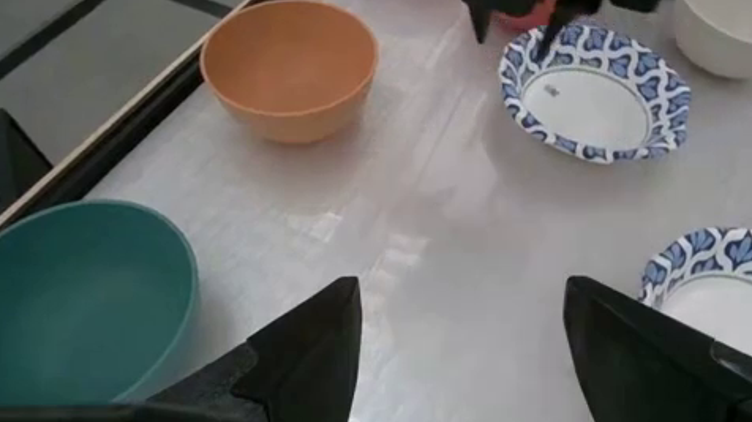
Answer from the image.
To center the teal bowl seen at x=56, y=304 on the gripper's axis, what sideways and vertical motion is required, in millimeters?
To line the gripper up with the teal bowl seen at x=56, y=304 in its own frame, it should move 263 mm left and 126 mm down.
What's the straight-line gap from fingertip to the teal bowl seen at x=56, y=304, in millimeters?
Distance from the claw tips to the teal bowl seen at x=56, y=304 is estimated at 363 mm.
